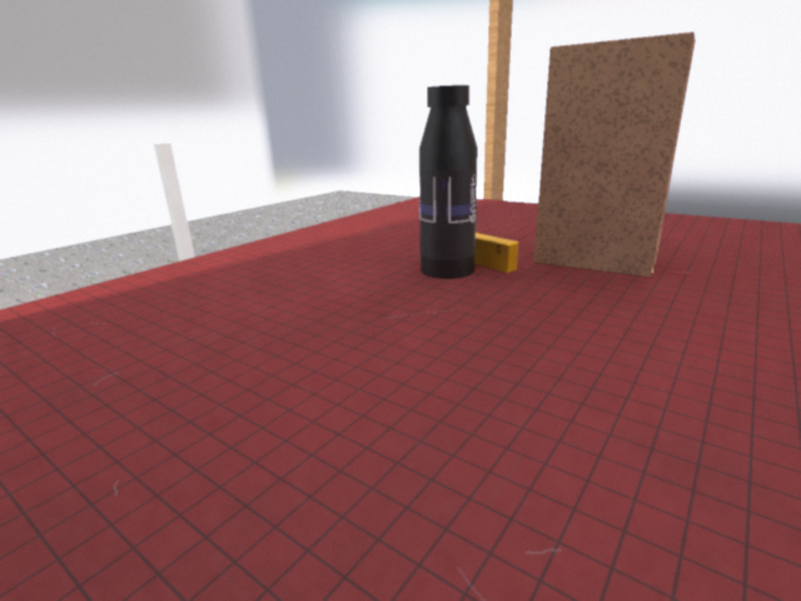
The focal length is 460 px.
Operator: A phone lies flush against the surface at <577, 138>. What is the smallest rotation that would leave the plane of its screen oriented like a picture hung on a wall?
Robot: 0°
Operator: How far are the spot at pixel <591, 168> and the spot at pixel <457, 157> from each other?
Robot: 10.0cm
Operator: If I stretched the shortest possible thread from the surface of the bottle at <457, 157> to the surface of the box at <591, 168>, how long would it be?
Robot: 5.1cm
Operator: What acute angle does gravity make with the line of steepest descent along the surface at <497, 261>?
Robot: 0°
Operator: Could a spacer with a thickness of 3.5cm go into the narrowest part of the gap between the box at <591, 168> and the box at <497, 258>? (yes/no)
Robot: no
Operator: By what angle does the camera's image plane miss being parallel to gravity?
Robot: 22°
